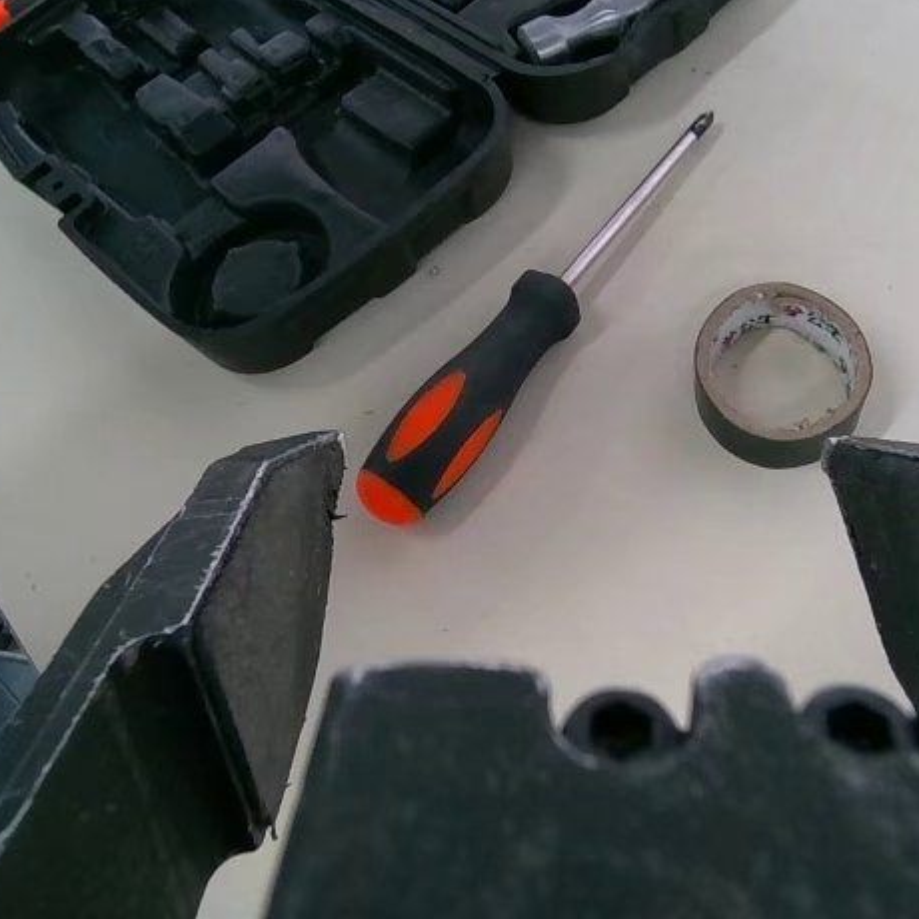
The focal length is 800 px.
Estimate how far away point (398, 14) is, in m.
0.31
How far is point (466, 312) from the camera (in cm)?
27.3
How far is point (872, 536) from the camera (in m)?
0.09
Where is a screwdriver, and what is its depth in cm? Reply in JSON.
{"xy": [446, 428], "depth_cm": 22.5}
